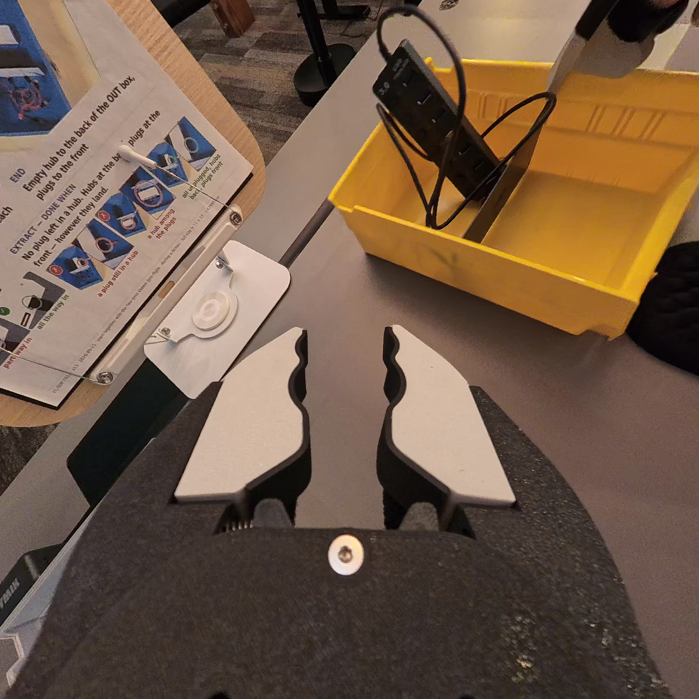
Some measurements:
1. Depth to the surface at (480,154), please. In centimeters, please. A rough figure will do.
31 centimeters
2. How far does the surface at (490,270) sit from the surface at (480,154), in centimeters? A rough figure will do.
14 centimeters
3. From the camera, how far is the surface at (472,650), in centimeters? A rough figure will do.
4 centimeters
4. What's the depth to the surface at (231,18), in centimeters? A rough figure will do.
209 centimeters
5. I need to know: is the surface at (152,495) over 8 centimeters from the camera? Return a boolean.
False
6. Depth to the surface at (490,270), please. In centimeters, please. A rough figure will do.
26 centimeters
